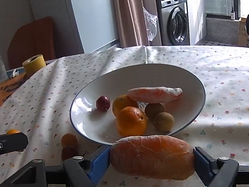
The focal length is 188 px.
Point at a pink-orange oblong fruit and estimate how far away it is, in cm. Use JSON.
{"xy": [155, 94], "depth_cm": 25.3}
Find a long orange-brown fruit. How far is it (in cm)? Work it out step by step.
Location: (153, 156)
Opposite edges: (110, 154), (194, 159)
Span in pixels = sqrt((194 - 110)^2 + (159 - 154)^2) = 84 px
Actual span ≈ 5.8 cm
Distance from the camera = focal length * actual span / span in pixels = 188 * 5.8 / 84 = 13.0 cm
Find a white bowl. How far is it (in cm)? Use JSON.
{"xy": [86, 95], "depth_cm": 30.9}
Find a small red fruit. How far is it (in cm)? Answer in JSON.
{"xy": [103, 103], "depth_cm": 29.7}
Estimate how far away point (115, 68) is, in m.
0.450
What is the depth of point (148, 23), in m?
1.445
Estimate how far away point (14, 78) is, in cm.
56.5
